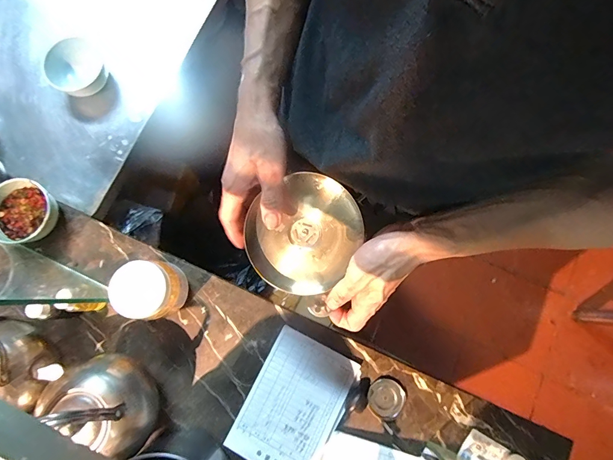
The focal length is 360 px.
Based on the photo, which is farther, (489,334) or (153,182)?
(489,334)

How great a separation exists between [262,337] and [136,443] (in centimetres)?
21.0

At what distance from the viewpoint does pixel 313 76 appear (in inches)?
14.33

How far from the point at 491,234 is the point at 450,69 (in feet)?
0.600

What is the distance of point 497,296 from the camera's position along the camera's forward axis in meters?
1.457

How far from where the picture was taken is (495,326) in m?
1.409

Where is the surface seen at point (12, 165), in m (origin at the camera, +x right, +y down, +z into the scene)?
(-0.501, -0.110, 0.593)

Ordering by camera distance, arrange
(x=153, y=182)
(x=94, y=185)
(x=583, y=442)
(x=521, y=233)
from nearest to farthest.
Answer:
(x=521, y=233)
(x=94, y=185)
(x=153, y=182)
(x=583, y=442)

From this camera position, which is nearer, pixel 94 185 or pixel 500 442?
pixel 500 442

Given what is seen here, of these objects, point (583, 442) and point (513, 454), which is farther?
point (583, 442)

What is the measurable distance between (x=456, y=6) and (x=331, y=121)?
0.581 ft

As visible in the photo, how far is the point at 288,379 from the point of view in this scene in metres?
0.539

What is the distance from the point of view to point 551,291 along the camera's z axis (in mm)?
1368

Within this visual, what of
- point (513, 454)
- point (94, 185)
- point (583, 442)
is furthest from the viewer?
point (583, 442)

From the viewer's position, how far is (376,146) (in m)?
0.300

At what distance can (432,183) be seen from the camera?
0.340 meters

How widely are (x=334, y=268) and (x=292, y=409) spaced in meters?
0.258

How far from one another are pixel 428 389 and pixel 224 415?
30.9cm

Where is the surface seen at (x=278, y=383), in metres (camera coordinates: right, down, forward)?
(-0.043, 0.232, 0.537)

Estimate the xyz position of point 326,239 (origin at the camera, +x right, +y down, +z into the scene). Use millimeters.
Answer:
(23, 12, 416)

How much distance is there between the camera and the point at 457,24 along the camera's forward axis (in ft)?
0.628

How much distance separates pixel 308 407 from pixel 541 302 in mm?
1262

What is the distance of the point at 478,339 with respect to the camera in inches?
54.90
